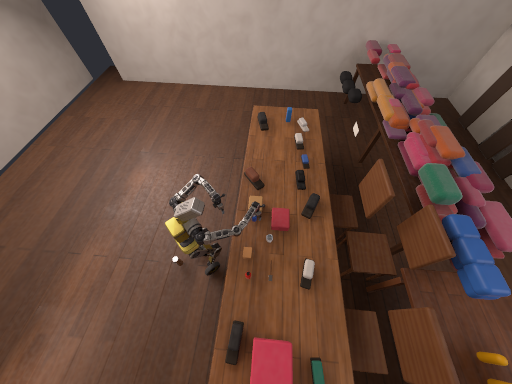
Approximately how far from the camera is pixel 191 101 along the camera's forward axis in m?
4.624

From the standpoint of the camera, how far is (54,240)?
9.208ft

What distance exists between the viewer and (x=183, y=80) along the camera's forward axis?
16.309 ft

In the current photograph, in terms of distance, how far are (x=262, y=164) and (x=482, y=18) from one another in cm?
490.0

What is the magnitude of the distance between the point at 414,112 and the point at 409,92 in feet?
1.336

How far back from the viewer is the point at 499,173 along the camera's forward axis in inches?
135.80

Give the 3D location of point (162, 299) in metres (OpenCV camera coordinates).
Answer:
(-1.132, 1.302, 2.415)

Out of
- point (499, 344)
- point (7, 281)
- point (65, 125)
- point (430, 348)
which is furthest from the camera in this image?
point (65, 125)

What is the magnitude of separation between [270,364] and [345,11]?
522.9 centimetres

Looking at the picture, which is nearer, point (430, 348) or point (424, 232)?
point (430, 348)

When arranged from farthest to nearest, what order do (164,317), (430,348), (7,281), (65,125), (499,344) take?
(65,125)
(7,281)
(164,317)
(499,344)
(430,348)

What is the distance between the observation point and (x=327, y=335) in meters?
1.571

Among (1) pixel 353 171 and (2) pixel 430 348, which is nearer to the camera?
(2) pixel 430 348

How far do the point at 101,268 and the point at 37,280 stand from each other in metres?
0.760

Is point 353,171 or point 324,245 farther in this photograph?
point 353,171

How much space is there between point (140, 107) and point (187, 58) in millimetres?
1541

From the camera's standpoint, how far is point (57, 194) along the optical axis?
322.2 cm

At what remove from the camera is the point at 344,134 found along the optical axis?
13.246 feet

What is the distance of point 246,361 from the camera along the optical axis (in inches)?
58.37

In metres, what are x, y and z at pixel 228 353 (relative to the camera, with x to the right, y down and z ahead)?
(-0.204, 1.199, 1.481)

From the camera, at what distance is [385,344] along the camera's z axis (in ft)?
7.182

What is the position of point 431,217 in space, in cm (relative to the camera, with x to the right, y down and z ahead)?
(147.0, 21.4, 167.0)

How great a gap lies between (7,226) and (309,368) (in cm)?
435.5
